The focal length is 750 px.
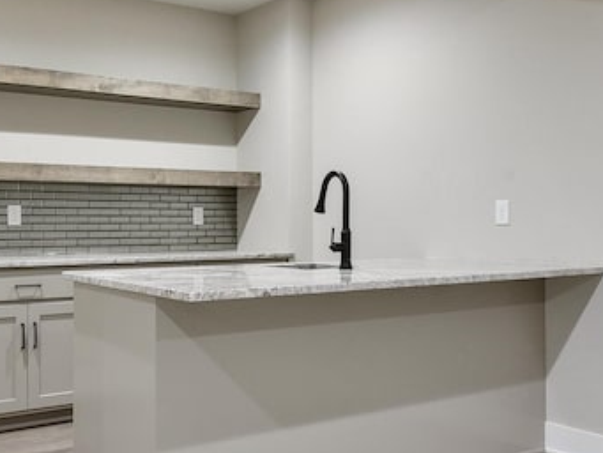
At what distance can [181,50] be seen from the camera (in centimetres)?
493

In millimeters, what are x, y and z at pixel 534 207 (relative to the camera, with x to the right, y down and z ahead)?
(1072, -88, 3599)

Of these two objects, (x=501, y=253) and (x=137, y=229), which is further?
(x=137, y=229)

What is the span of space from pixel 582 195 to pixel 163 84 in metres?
2.49

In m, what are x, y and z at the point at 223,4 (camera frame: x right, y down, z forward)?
(-0.52, -1.47, 4.92)

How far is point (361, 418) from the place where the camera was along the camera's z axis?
286 cm

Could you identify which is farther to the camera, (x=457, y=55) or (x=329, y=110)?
(x=329, y=110)

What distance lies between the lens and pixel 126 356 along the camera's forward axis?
2480mm

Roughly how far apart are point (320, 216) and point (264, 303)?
2.25 m

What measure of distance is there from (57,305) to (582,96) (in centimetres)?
271

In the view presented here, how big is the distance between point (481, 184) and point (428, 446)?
1.37 m

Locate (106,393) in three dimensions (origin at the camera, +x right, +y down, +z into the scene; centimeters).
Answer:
(-69, 59, 261)

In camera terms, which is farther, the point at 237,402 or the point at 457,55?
the point at 457,55

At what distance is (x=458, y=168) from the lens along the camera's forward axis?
393cm

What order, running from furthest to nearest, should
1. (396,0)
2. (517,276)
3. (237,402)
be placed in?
(396,0), (517,276), (237,402)

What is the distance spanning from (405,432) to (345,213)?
89 cm

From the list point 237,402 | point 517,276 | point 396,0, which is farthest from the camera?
point 396,0

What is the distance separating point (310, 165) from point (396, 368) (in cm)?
209

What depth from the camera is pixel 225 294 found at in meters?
2.15

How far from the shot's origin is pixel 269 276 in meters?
2.69

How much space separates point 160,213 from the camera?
4.85 metres

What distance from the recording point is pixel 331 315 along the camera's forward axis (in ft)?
9.10

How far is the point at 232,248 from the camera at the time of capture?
17.2ft
